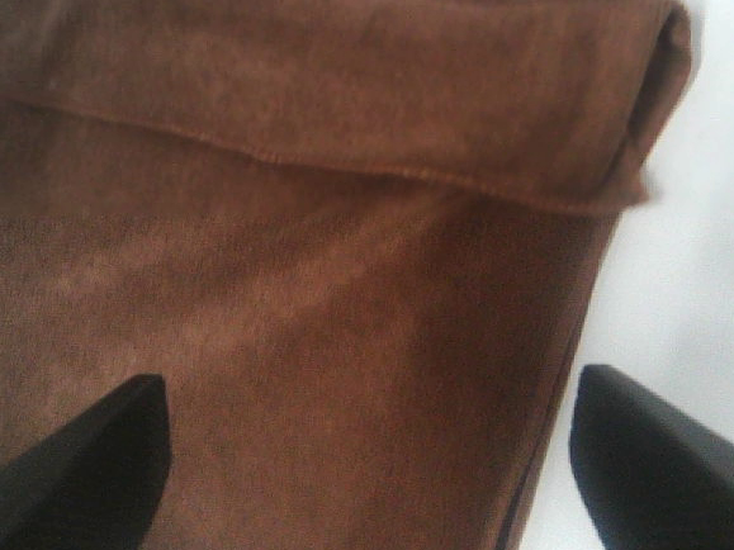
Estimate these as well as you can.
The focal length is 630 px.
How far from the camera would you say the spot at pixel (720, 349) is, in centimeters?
The spot at pixel (720, 349) is at a depth of 17.3 centimeters.

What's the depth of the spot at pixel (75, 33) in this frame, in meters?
The z-distance from the camera to the spot at pixel (75, 33) is 0.255 meters.

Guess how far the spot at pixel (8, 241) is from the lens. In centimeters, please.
The estimated depth of the spot at pixel (8, 241) from the camera is 26.3 centimeters.

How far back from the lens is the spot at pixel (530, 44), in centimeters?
From where the picture was taken, the spot at pixel (530, 44) is about 19.2 centimeters away.

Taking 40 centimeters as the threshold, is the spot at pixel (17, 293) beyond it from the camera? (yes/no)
no

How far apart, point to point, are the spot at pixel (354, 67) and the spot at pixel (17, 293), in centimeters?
The distance separating the spot at pixel (354, 67) and the spot at pixel (17, 293) is roughly 16.4 centimeters.

